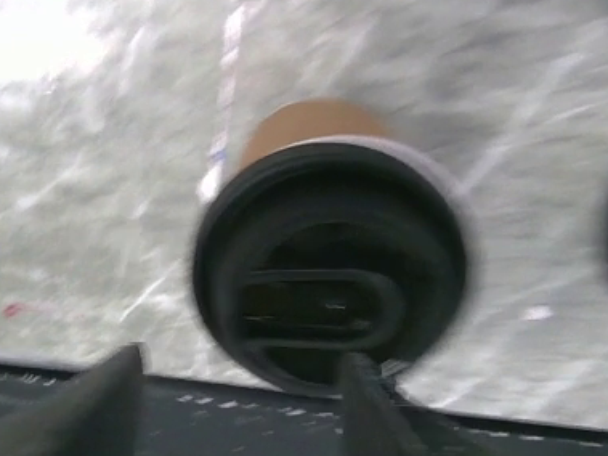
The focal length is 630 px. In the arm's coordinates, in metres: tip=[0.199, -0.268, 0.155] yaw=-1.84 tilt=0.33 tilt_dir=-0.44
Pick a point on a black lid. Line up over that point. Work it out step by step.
Black lid: at (329, 252)
Spot straight below the gripper: (239, 282)
Gap right in the picture ≈ 0.026 m
Gap up in the picture ≈ 0.008 m
Picture right, in the arm's axes = (cos(yaw), sin(yaw)) = (cos(-1.84), sin(-1.84)) = (-0.266, -0.964)
Picture up, in the arm's axes = (-sin(yaw), cos(yaw)) = (0.964, -0.266)
Move = gap right × picture right + gap up × picture up = 0.026 × (-0.266, -0.964) + 0.008 × (0.964, -0.266) = (0.001, -0.027) m
New position = tip + move = (0.199, -0.268) + (0.001, -0.027) = (0.200, -0.295) m
Distance to move = √(0.001² + (-0.027)²) = 0.027 m
Lined up before moving (within 0.02 m)? 0.027 ≥ 0.02, so no
